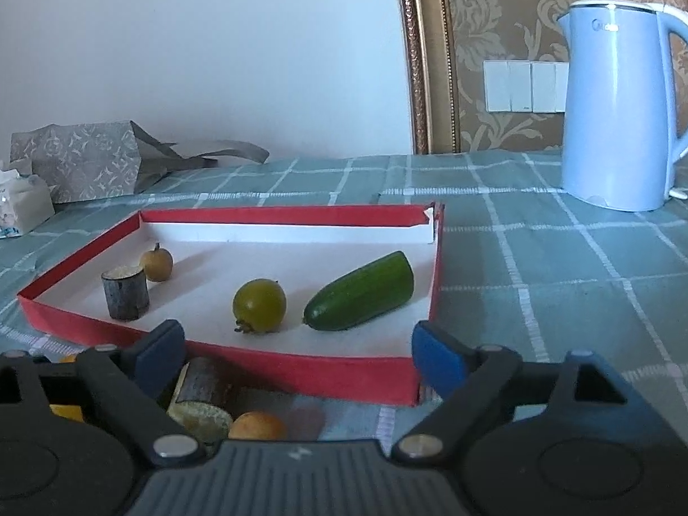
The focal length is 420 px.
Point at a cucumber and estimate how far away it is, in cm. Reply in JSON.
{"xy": [377, 287], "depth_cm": 25.9}
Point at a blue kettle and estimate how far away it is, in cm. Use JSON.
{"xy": [624, 145], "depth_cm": 34.5}
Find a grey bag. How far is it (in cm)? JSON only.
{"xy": [112, 158], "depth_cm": 60.3}
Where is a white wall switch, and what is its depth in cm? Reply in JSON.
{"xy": [496, 72], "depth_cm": 61.7}
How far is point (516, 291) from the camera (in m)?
0.274
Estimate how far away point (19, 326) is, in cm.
30.6
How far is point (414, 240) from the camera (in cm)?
35.1
